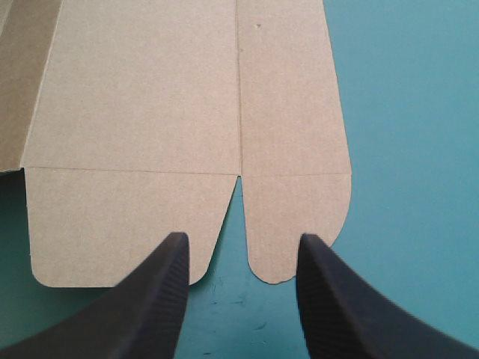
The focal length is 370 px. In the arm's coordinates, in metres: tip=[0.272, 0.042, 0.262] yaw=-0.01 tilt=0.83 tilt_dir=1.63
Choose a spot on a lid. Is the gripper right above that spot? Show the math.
Lid: pixel (149, 112)
Where the gripper would land: (253, 311)
Error right in the picture ≈ -0.101 m
Error up in the picture ≈ 0.176 m
Picture right, in the arm's axes = (cos(yaw), sin(yaw)) = (cos(-0.01), sin(-0.01)) = (1.000, -0.010)
Picture up, in the arm's axes = (-sin(yaw), cos(yaw)) = (0.010, 1.000)
Move = error right × picture right + error up × picture up = -0.101 × (1.000, -0.010) + 0.176 × (0.010, 1.000) = (-0.099, 0.177) m
Target = tip + move = (0.272, 0.042) + (-0.099, 0.177) = (0.173, 0.219) m
Distance to move = √((-0.099)² + 0.177²) = 0.203 m
Lined up (within 0.02 m)? 0.203 ≥ 0.02, so no
